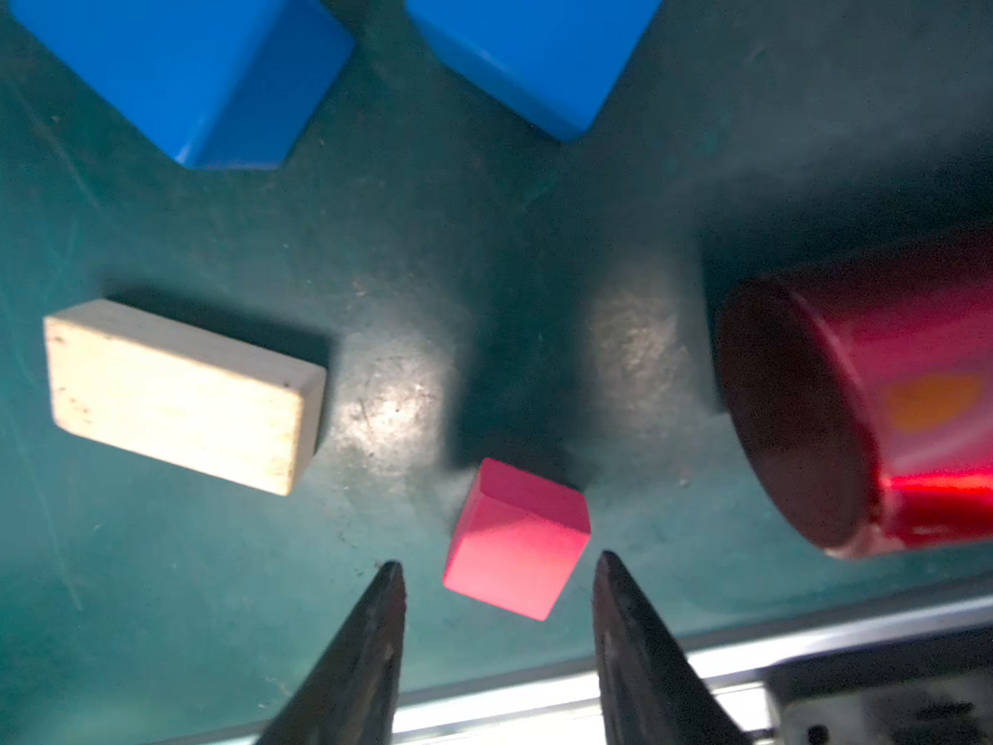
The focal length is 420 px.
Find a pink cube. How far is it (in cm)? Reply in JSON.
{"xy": [523, 531], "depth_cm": 10.3}
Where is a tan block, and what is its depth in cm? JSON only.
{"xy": [163, 389], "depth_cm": 9.7}
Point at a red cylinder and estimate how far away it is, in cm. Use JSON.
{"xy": [900, 368], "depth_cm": 5.6}
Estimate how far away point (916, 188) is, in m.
0.09
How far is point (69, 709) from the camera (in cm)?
16.6
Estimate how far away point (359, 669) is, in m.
0.07
